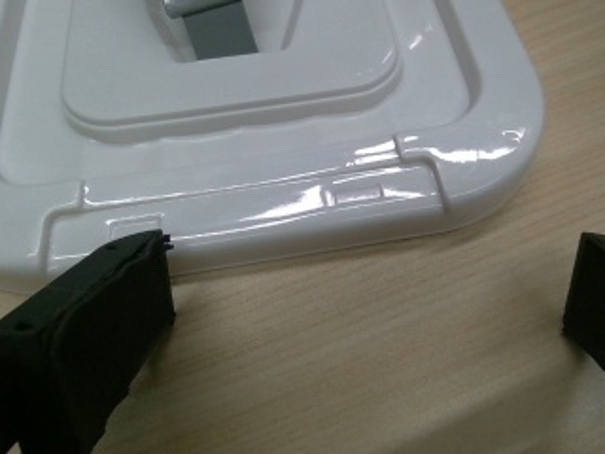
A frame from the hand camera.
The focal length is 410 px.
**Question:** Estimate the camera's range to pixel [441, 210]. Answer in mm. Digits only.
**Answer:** 99

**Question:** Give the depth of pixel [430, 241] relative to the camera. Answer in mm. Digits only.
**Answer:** 105

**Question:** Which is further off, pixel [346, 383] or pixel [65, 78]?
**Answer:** pixel [65, 78]

